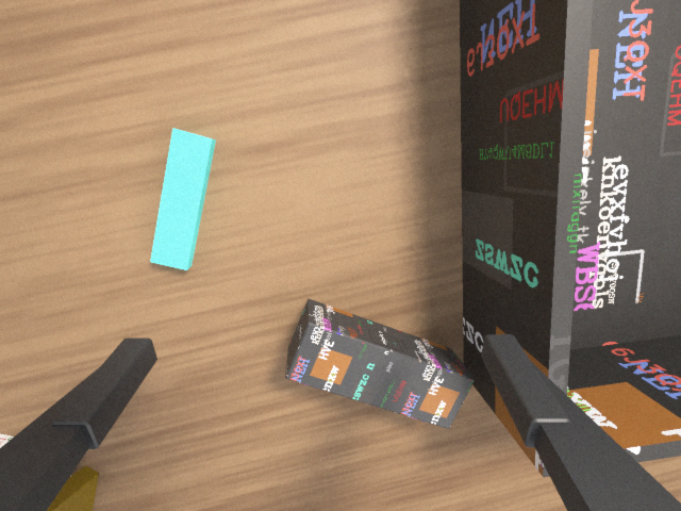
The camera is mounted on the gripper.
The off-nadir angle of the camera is 15 deg.
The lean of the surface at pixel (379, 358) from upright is 90 deg.
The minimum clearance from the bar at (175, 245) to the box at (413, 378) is 6.3 centimeters.
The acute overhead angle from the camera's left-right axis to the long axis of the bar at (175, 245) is 75 deg.
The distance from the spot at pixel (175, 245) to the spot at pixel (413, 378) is 13.5 centimeters.
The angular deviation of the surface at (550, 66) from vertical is 0 deg.
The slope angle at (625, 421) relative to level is 90 deg.
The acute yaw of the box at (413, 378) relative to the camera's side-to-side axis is 22 deg.
